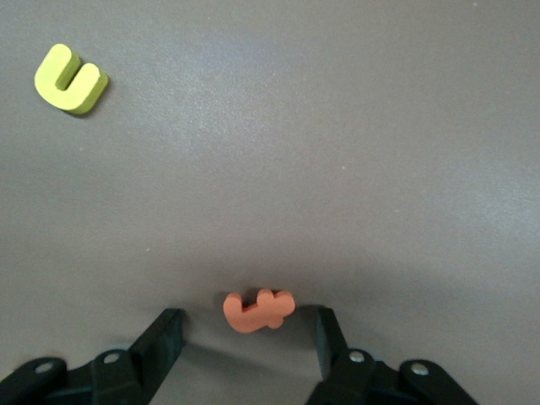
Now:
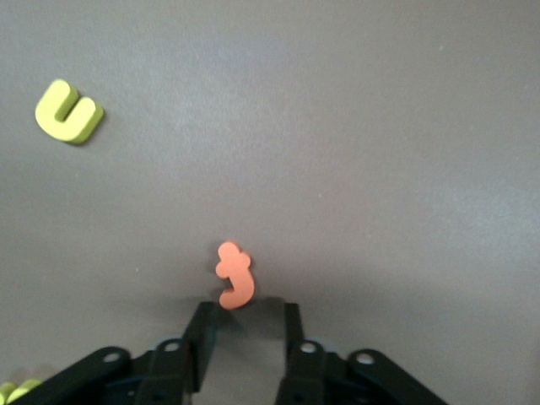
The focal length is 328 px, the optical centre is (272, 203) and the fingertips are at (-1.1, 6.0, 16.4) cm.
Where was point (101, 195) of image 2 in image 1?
[108, 170]
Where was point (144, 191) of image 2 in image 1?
[154, 165]
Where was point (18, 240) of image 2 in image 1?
[19, 219]
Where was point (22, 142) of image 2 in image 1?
[21, 112]
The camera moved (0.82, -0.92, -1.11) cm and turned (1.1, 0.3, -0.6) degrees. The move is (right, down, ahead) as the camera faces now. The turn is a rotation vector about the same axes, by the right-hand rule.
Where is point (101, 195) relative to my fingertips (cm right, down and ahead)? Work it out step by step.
Match in image 1: (108, 170)
Lens distortion: small
Corrected for the turn = (108, 170) rotated by (-1.1, -0.3, 0.6) degrees = (106, 175)
Shift in y = 175 - 195 = -20 px
Pixels from centre = 175 - 203 = -28 px
Depth = (focal length * move down - pixels from centre * move ahead) / shift = (328 * (-0.92) - (-28) * (-1.11)) / (-20) = (-301.76 - 31.08) / (-20) = -332.84 / (-20) = 16.6 cm
Right of the camera = (x - centre x) * depth / focal length = (101 - 272) * 16.6 / 328 = -8.7 cm
Down from the camera = (y - centre y) * depth / focal length = (195 - 203) * 16.6 / 328 = -0.4 cm
Offset = (right, down, depth) - fingertips = (-8.7, -0.4, 16.6) - (-1.1, 6.0, 16.4) = (-7.6, -6.4, 0.2) cm
Between the fingers? no
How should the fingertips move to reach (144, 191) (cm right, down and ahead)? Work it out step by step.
Match in image 1: (154, 165)
Lens distortion: small
Corrected for the turn = (154, 165) rotated by (-1.1, -0.3, 0.6) degrees = (153, 170)
Shift in y = 170 - 191 = -21 px
Pixels from centre = 170 - 203 = -33 px
Depth = (focal length * move down - pixels from centre * move ahead) / shift = (328 * (-0.92) - (-33) * (-1.11)) / (-21) = (-301.76 - 36.63) / (-21) = -338.39 / (-21) = 16.1 cm
Right of the camera = (x - centre x) * depth / focal length = (144 - 272) * 16.1 / 328 = -6.3 cm
Down from the camera = (y - centre y) * depth / focal length = (191 - 203) * 16.1 / 328 = -0.6 cm
Offset = (right, down, depth) - fingertips = (-6.3, -0.6, 16.1) - (-1.1, 6.0, 16.4) = (-5.2, -6.6, -0.3) cm
Between the fingers? no
